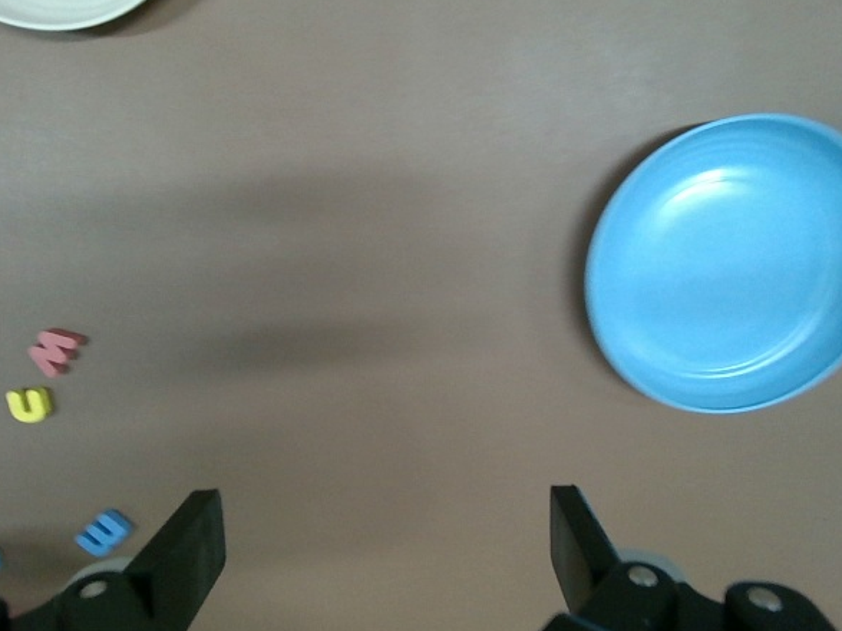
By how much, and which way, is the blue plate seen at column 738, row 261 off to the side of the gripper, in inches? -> For the blue plate seen at column 738, row 261: 8.9 inches right.
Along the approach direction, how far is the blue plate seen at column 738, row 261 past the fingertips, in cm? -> 21.7 centimetres forward.
